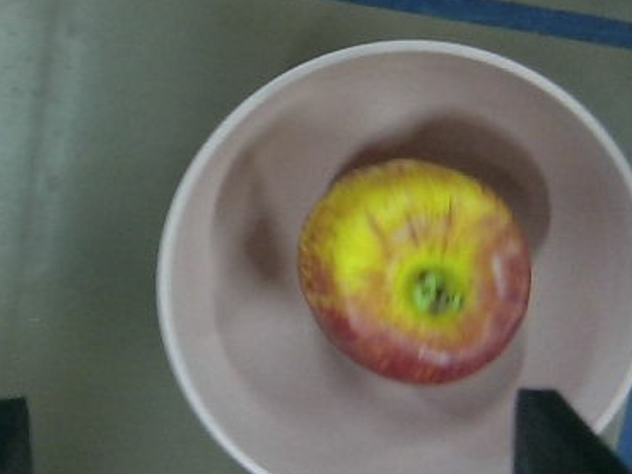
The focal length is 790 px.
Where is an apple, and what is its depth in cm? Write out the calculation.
Pixel: (414, 254)
Edges: (299, 271), (530, 271)
Span in the image = 530 - 299 = 231 px
True span ≈ 7.1 cm
Distance from the camera = focal length * true span / span in the image = 790 * 7.1 / 231 = 24.3 cm
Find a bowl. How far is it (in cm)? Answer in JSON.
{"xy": [361, 444], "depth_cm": 27.6}
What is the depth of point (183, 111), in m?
0.302
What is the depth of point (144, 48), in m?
0.299
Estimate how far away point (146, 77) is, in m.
0.301
